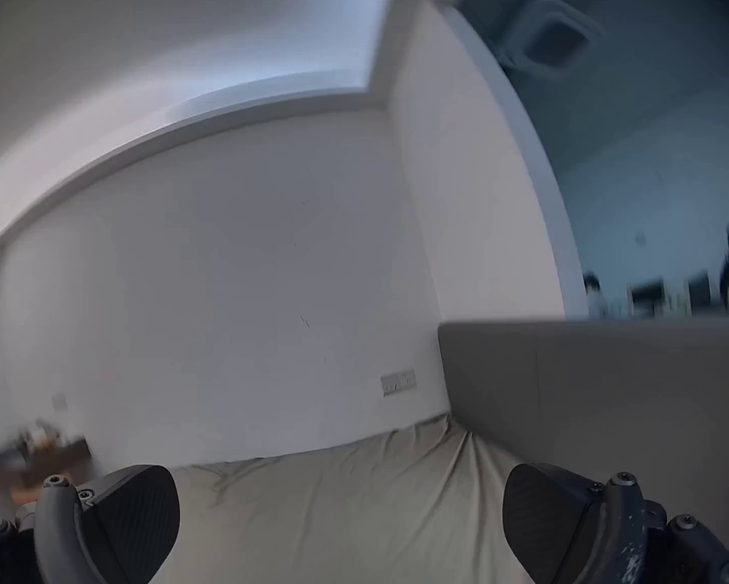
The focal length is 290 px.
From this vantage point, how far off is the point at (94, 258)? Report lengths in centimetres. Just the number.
129.6

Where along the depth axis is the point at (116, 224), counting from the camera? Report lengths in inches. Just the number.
52.6

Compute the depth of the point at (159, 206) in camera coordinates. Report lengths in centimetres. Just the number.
137.5

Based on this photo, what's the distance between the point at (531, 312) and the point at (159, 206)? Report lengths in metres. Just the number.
1.922

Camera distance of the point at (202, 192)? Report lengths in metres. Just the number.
1.405

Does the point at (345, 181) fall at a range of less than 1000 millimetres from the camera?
no

